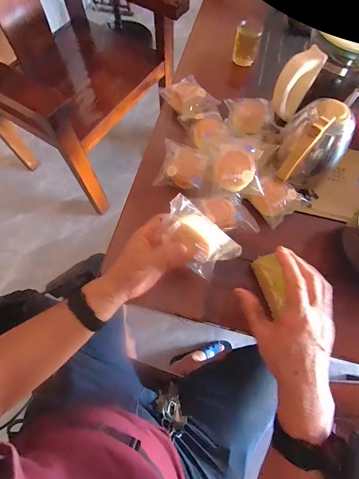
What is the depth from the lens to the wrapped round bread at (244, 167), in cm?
45.9
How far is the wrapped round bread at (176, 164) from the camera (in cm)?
49.2
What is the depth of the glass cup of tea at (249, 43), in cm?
62.0
